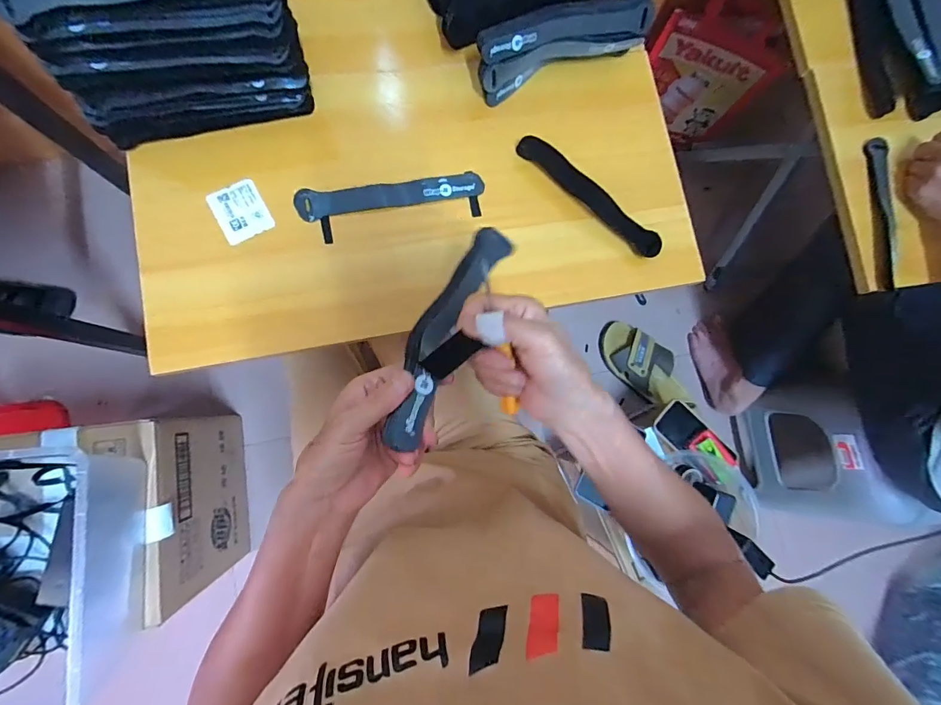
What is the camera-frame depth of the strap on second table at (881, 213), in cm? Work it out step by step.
Opposite edges: (875, 138), (888, 290)
Physical span across the view ~ 18.7 cm
Span in pixels = sqrt((888 - 875)**2 + (290 - 138)**2) = 153 px
Focal length ~ 410 px
Depth = focal length * physical span / span in pixels = 410 * 18.7 / 153 = 50.1 cm
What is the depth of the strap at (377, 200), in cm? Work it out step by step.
Opposite edges: (294, 208), (484, 188)
Physical span across the view ~ 20.7 cm
Span in pixels = sqrt((484 - 294)**2 + (208 - 188)**2) = 191 px
Depth = focal length * physical span / span in pixels = 410 * 20.7 / 191 = 44.4 cm
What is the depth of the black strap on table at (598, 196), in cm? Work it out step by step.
Opposite edges: (521, 139), (658, 253)
Physical span across the view ~ 20.3 cm
Span in pixels = sqrt((658 - 521)**2 + (253 - 139)**2) = 178 px
Depth = focal length * physical span / span in pixels = 410 * 20.3 / 178 = 46.8 cm
